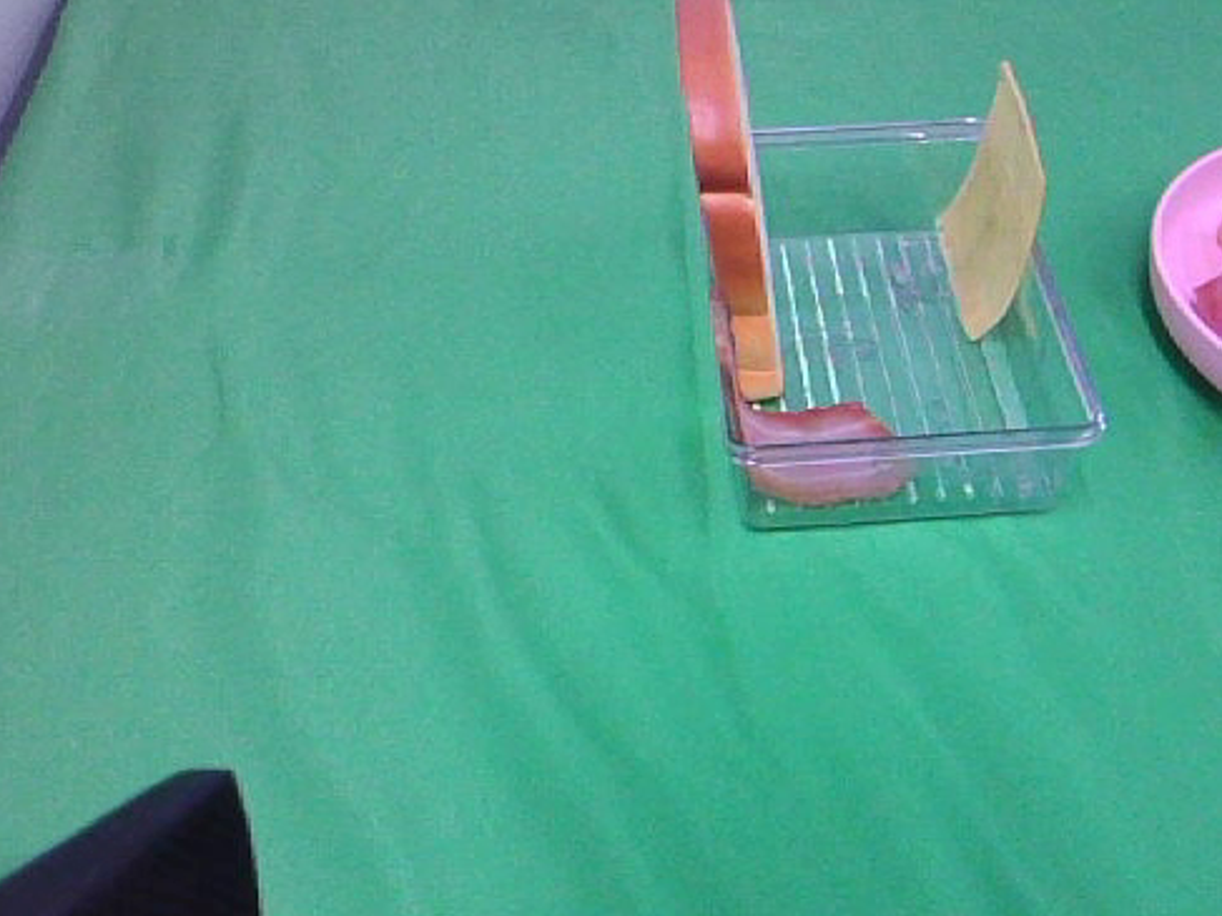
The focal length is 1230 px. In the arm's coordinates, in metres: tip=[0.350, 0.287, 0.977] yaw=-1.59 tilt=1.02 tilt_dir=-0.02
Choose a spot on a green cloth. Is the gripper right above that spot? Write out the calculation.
Green cloth: at (701, 846)
Spot straight below the gripper: below the picture
Offset right in the picture ≈ -0.009 m
Offset up in the picture ≈ 0.105 m
Picture right, in the arm's axes = (cos(yaw), sin(yaw)) = (cos(-1.59), sin(-1.59)) = (-0.019, -1.000)
Picture up, in the arm's axes = (-sin(yaw), cos(yaw)) = (1.000, -0.019)
Move = offset right × picture right + offset up × picture up = -0.009 × (-0.019, -1.000) + 0.105 × (1.000, -0.019) = (0.105, 0.007) m
Target = tip + move = (0.350, 0.287) + (0.105, 0.007) = (0.455, 0.294) m
Length of the move = √(0.105² + 0.007²) = 0.105 m
Lined up (within 0.02 m)? 0.105 ≥ 0.02, so no
